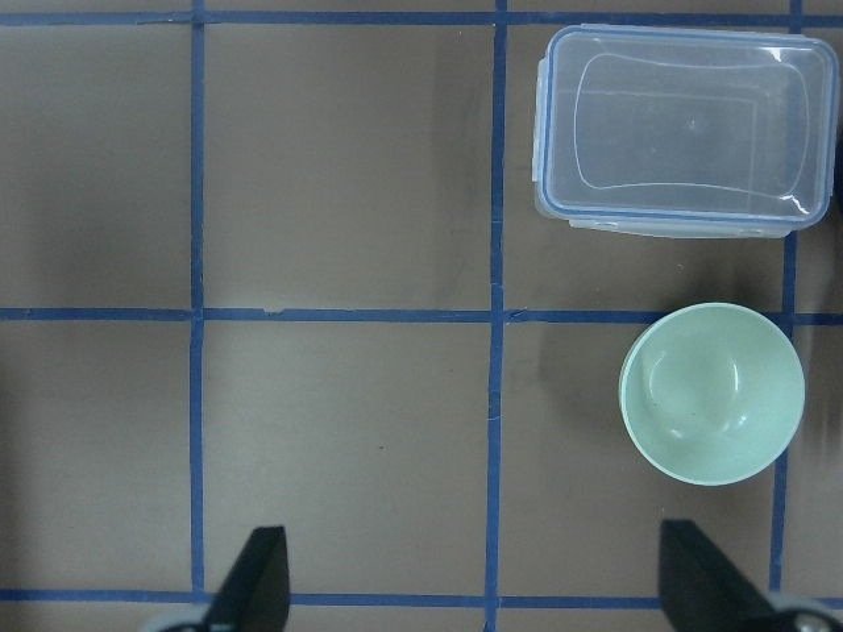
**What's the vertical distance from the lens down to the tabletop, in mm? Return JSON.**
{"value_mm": 496}

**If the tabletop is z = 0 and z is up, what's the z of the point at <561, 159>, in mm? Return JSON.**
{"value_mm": 77}

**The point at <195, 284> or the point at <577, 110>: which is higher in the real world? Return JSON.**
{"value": "point at <577, 110>"}

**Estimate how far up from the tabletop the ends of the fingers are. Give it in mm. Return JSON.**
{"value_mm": 338}

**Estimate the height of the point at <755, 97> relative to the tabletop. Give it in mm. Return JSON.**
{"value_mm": 74}

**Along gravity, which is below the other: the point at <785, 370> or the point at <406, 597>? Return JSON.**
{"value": "point at <406, 597>"}

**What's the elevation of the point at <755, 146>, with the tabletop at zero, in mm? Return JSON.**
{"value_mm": 74}

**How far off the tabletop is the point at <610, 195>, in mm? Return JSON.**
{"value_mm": 75}

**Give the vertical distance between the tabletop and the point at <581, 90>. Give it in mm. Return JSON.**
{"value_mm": 76}

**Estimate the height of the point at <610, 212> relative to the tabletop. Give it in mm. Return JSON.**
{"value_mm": 77}

